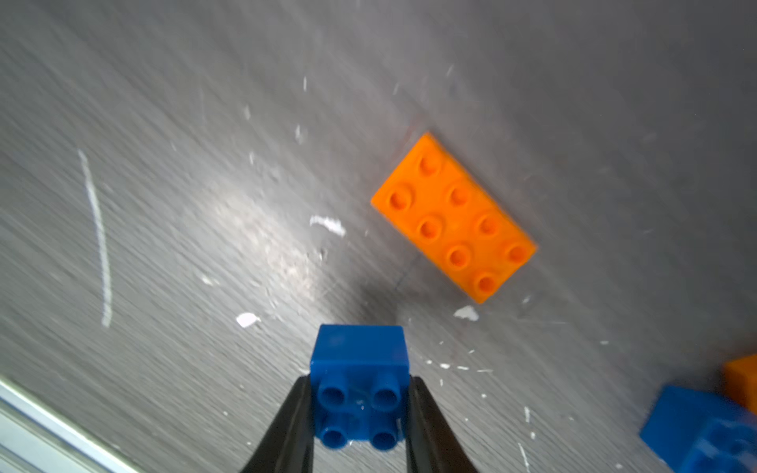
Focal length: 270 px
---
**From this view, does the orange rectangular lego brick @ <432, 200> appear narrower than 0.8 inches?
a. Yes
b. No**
b

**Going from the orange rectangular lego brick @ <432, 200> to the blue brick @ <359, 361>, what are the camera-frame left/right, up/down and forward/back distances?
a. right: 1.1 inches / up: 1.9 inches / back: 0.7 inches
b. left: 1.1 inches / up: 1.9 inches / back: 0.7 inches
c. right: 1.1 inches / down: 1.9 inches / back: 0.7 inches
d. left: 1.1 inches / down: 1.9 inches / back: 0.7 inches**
d

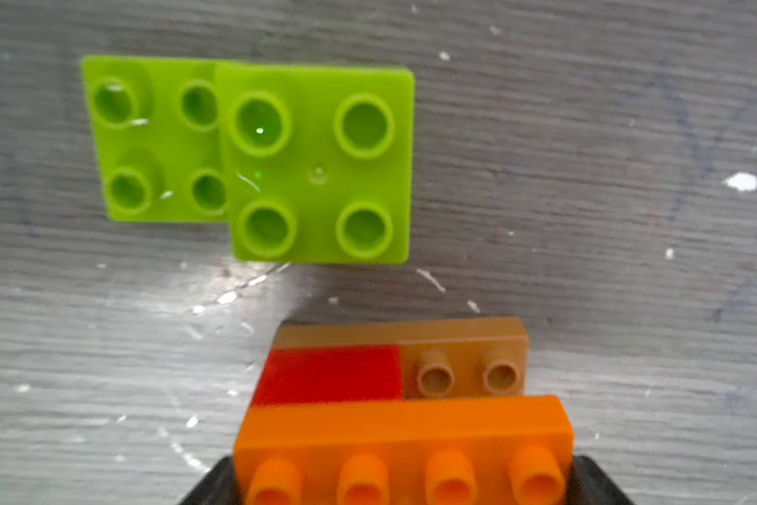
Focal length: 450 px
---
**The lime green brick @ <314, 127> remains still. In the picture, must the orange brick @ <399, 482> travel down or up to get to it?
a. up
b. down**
a

